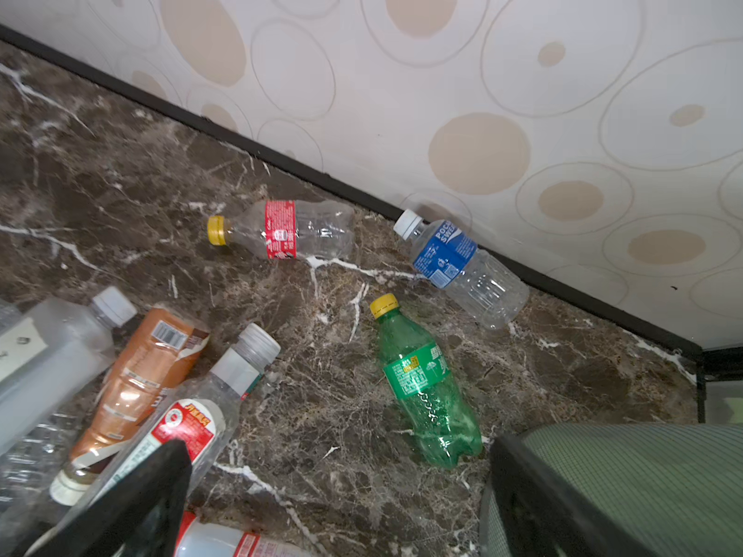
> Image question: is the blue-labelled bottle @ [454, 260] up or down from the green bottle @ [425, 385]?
Up.
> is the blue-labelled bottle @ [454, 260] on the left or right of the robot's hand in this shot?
Right.
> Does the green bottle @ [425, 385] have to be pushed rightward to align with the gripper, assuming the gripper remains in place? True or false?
False.
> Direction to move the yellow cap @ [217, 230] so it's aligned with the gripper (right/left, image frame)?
Right.
